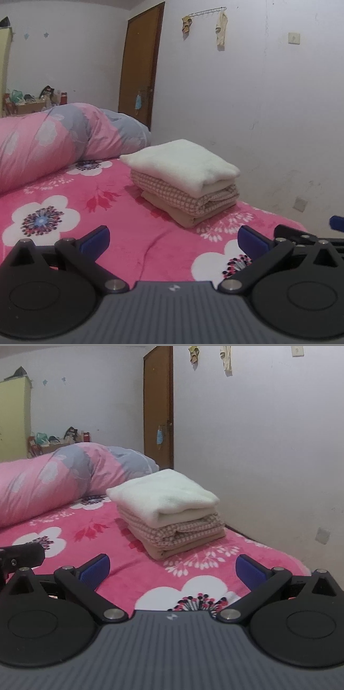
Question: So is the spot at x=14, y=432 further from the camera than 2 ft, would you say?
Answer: Yes.

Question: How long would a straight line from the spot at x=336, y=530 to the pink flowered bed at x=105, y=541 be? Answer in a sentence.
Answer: The spot at x=336, y=530 and the pink flowered bed at x=105, y=541 are 3.8 ft apart.

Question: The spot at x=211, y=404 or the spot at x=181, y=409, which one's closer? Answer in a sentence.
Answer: Comparing the spot at x=181, y=409 and the spot at x=211, y=404, the smaller distance from the camera belongs to the spot at x=211, y=404.

